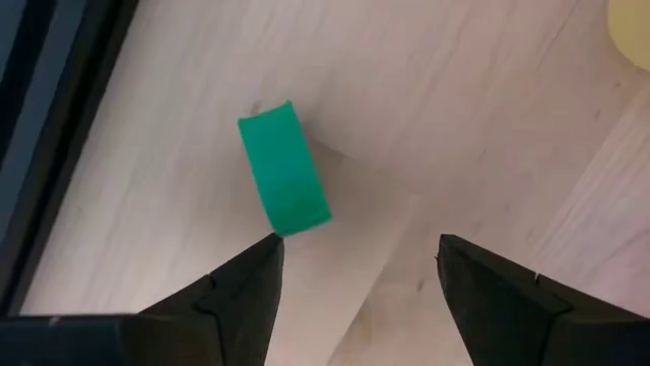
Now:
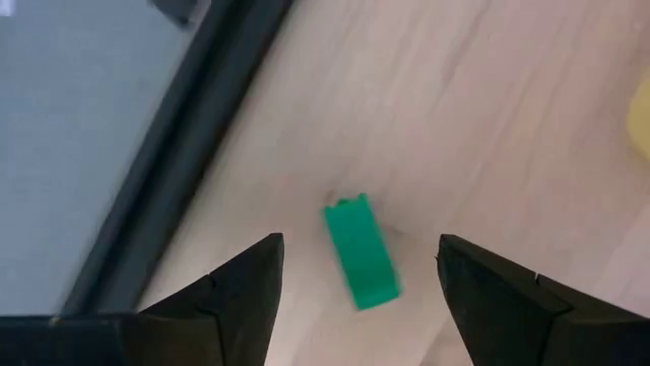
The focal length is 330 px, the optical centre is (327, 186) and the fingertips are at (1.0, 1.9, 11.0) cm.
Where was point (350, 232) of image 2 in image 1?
[273, 150]
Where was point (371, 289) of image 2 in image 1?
[293, 214]
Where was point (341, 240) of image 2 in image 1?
[260, 159]
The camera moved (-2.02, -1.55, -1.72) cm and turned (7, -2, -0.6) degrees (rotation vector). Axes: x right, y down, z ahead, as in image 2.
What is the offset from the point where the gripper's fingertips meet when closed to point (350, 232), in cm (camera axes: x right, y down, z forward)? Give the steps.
Match in image 1: (273, 150)
Lens distortion: small
Without the rotation = (273, 150) rotated by (-7, 2, 0.6) degrees = (285, 190)
Shift in x = 285 − 350 = -65 px
Pixels from centre = 285 − 327 = -42 px
Depth = (focal length × move right − pixels from centre × move ahead) / shift = (330 × (-2.02) − (-42) × (-1.72)) / (-65) = (-666.6 − 72.24) / (-65) = -738.84 / (-65) = 11.4 cm
Right of the camera = (x − centre x) × depth / focal length = (350 − 327) × 11.4 / 330 = 0.8 cm
Down from the camera = (y − centre y) × depth / focal length = (232 − 186) × 11.4 / 330 = 1.6 cm
Offset = (right, down, depth) − fingertips = (0.8, 1.6, 11.4) − (1.0, 1.9, 11.0) = (-0.2, -0.3, 0.4) cm
Between the fingers? maybe
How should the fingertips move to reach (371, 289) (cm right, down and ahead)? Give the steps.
Match in image 1: (293, 214)
Lens distortion: small
Without the rotation = (293, 214) rotated by (-7, 2, 0.6) degrees = (304, 255)
Shift in x = 304 − 371 = -67 px
Pixels from centre = 304 − 327 = -23 px
Depth = (focal length × move right − pixels from centre × move ahead) / shift = (330 × (-2.02) − (-23) × (-1.72)) / (-67) = (-666.6 − 39.56) / (-67) = -706.16 / (-67) = 10.5 cm
Right of the camera = (x − centre x) × depth / focal length = (371 − 327) × 10.5 / 330 = 1.4 cm
Down from the camera = (y − centre y) × depth / focal length = (289 − 186) × 10.5 / 330 = 3.3 cm
Offset = (right, down, depth) − fingertips = (1.4, 3.3, 10.5) − (1.0, 1.9, 11.0) = (0.4, 1.4, -0.5) cm
Between the fingers? maybe
